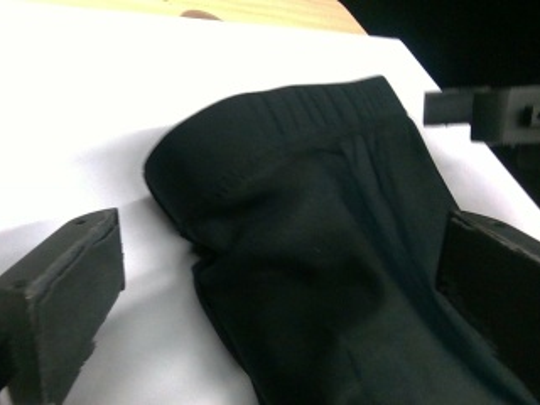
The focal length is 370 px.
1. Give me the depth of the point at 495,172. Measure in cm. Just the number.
36.0
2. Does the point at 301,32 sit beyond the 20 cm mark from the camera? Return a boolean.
true
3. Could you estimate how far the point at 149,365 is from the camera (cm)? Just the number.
11.1
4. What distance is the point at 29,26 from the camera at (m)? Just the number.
0.150
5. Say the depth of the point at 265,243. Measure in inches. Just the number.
4.1
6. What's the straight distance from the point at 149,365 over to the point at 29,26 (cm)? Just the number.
14.8
